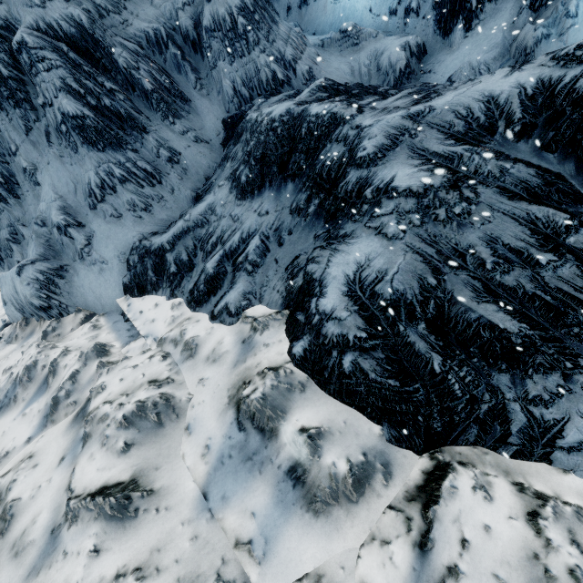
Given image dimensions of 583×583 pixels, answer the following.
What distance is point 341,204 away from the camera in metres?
7.19

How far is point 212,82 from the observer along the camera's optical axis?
1501 cm

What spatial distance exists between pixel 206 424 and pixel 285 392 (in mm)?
2081

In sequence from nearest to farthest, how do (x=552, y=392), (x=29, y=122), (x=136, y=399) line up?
(x=552, y=392)
(x=136, y=399)
(x=29, y=122)

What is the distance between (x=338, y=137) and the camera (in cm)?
805

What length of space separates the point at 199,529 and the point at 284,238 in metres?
6.70

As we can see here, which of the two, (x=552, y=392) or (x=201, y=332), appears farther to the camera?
(x=201, y=332)

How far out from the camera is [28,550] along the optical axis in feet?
18.3

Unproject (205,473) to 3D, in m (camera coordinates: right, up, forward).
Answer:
(-1.66, -3.50, 5.61)

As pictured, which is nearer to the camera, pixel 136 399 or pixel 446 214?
pixel 446 214

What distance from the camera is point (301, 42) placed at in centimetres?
1534

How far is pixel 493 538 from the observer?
334 centimetres

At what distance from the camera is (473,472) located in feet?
12.5

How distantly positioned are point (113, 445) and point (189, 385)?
1903mm

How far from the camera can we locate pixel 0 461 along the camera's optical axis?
7773 mm

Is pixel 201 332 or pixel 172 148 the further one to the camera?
pixel 172 148

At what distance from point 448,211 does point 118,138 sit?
14.2 metres

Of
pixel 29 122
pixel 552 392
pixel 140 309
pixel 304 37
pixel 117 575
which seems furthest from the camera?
pixel 304 37

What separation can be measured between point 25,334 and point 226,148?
12.5 metres

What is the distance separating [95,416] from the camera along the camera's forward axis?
6961mm

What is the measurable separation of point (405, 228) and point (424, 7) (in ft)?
53.7

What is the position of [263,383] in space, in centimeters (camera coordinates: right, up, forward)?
(-55, -181, 577)

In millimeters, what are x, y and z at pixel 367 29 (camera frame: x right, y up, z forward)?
(4012, 13813, 15375)
